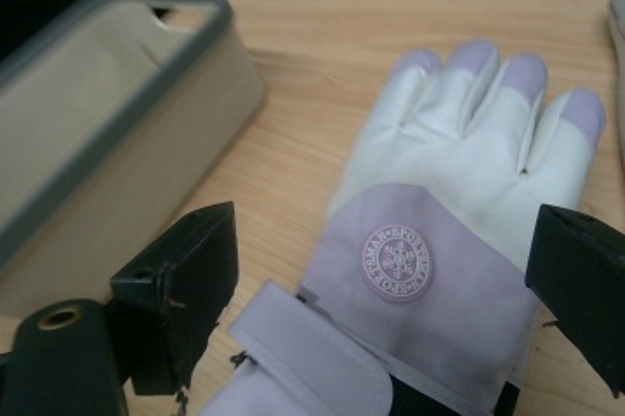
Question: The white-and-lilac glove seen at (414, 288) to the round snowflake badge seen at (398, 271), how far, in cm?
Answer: 0.9 cm

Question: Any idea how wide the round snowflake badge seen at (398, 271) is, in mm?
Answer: 26 mm

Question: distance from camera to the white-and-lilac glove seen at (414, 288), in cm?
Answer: 14.1 cm

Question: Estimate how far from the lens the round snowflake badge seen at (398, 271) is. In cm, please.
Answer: 14.4 cm

